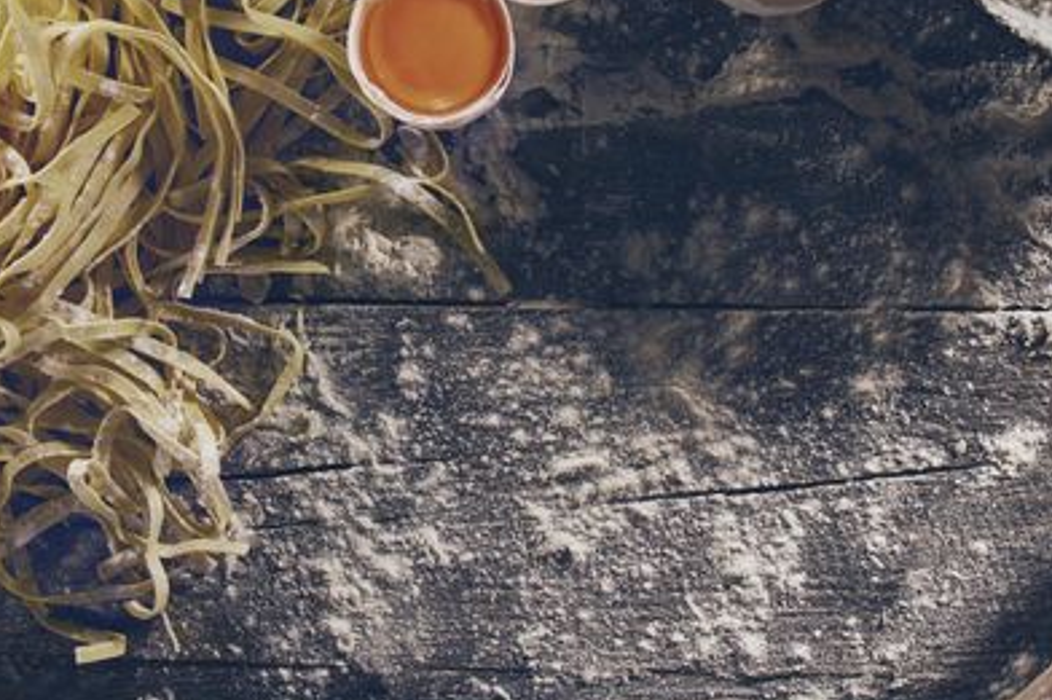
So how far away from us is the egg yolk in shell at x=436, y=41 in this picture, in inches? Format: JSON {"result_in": 24.7}
